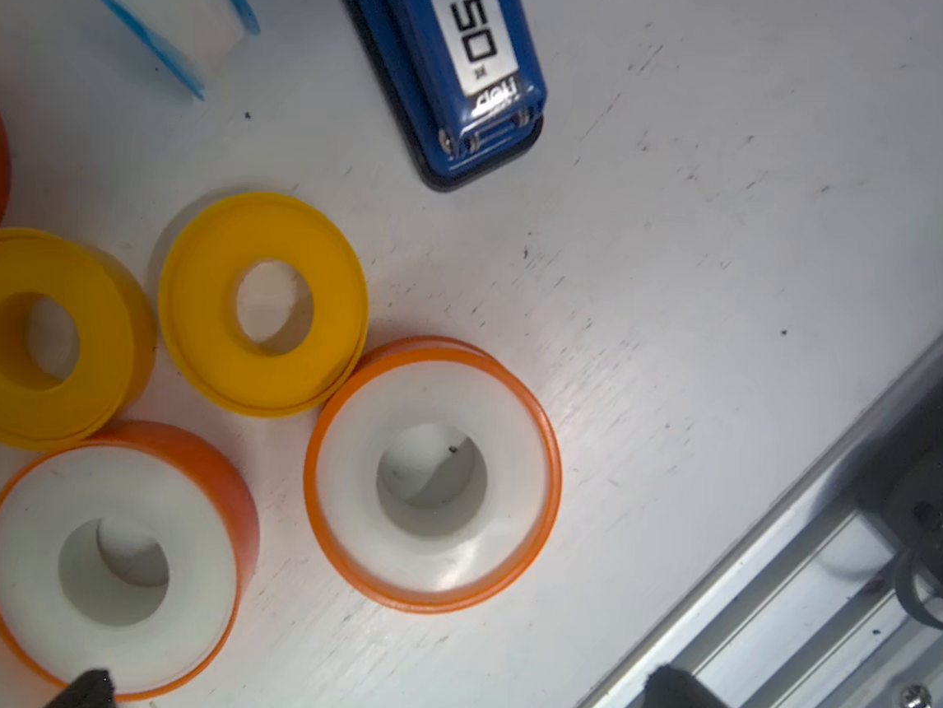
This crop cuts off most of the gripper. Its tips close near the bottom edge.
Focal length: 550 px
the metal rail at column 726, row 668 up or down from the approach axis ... down
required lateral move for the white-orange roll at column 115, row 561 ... left
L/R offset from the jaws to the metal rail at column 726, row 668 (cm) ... right by 11
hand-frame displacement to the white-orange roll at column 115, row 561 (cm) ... left by 9, down by 4 and forward by 7
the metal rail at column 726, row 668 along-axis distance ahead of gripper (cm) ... 6
